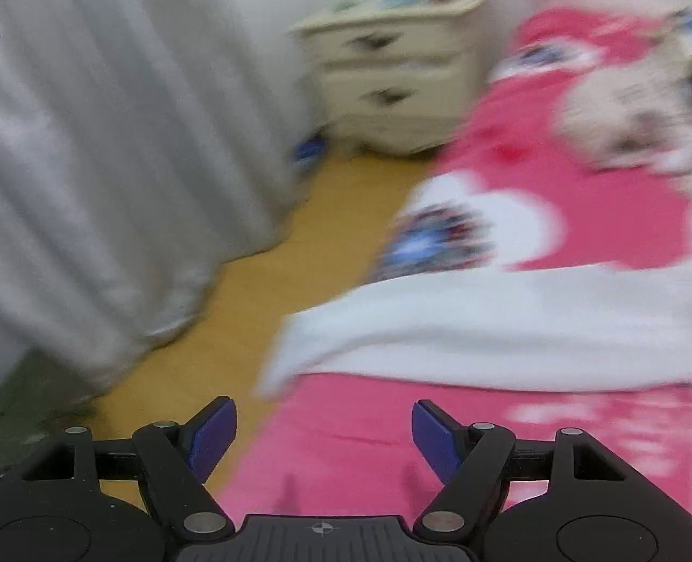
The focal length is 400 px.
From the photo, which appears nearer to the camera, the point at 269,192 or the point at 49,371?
the point at 49,371

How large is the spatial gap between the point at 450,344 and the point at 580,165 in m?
0.274

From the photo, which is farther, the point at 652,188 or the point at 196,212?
the point at 196,212

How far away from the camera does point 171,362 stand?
3.262 ft

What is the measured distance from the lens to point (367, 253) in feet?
3.524

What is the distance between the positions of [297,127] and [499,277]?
120.1cm

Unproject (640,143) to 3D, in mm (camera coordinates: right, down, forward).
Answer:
(331, -162, 347)

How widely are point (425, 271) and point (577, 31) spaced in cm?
77.9

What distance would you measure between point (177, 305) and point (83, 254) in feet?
1.089

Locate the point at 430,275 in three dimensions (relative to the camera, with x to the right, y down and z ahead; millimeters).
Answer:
(70, -5, 333)

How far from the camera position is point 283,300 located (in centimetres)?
103.9

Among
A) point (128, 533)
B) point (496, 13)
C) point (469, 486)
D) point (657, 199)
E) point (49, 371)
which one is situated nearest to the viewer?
point (128, 533)

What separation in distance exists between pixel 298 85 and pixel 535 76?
2.843ft

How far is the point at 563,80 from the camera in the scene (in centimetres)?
49.9

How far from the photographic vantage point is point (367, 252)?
42.30 inches

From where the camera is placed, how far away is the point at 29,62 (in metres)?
0.573

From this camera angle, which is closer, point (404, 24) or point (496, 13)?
point (404, 24)

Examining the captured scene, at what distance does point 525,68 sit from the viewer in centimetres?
56.8

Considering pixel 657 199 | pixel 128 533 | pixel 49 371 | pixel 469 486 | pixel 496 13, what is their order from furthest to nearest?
pixel 496 13
pixel 49 371
pixel 657 199
pixel 469 486
pixel 128 533

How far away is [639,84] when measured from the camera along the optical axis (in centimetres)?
40.1

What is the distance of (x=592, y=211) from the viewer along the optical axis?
0.340 meters

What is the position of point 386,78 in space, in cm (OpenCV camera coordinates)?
(11.4, -56.2, 101.9)

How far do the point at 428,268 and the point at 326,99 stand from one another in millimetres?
1003
